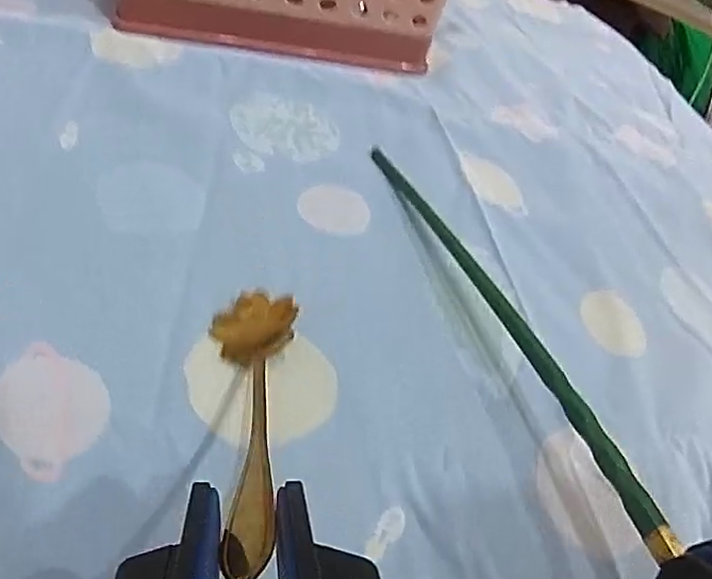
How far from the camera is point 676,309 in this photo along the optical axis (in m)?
0.289

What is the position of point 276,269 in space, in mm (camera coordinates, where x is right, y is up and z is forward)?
(-28, 7, 228)

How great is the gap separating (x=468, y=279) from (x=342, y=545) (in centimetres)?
12.4

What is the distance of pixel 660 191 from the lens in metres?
0.367

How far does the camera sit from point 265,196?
253 millimetres

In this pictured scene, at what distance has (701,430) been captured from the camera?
0.239m

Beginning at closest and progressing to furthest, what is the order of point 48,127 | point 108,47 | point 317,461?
point 317,461
point 48,127
point 108,47

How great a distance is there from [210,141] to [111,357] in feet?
0.389

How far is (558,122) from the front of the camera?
0.384m

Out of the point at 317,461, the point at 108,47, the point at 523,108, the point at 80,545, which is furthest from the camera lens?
the point at 523,108

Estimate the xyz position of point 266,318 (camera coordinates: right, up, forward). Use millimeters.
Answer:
(-28, -9, 208)

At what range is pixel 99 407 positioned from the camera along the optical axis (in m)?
0.171

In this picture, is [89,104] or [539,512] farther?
[89,104]

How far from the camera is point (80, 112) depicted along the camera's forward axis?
0.257m

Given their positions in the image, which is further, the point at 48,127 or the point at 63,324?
the point at 48,127

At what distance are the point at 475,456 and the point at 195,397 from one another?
0.088m

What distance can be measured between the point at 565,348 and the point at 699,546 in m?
0.104

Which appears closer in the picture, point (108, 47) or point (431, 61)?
point (108, 47)

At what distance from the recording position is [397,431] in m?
0.196

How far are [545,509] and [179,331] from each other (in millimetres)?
128

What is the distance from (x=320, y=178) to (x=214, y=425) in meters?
0.128

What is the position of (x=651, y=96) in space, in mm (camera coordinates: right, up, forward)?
(257, 164, 503)

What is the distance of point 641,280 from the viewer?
29.5 cm
